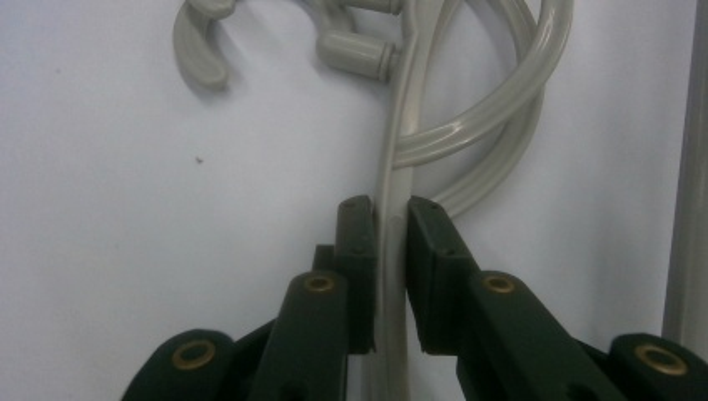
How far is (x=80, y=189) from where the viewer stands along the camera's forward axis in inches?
4.72

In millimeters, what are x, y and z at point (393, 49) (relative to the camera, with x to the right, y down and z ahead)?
(14, -53, 128)

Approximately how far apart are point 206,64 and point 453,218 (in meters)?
0.10

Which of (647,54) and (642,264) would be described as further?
(647,54)

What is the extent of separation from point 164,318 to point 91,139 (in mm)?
67

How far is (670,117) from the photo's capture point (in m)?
0.14

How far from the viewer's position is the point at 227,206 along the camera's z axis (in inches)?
4.77

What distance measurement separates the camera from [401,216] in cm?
9.1

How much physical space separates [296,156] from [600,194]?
11.0 centimetres

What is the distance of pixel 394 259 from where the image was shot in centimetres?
8.9

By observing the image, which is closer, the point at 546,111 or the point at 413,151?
the point at 413,151

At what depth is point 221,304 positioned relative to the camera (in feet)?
0.37

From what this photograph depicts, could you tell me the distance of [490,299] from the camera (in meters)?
0.06

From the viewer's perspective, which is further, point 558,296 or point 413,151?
point 558,296

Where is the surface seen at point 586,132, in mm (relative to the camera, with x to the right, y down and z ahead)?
(88, -26, 136)

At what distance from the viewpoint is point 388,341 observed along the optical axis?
0.09 meters

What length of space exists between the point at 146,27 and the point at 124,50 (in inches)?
0.49

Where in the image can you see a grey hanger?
(393, 201)
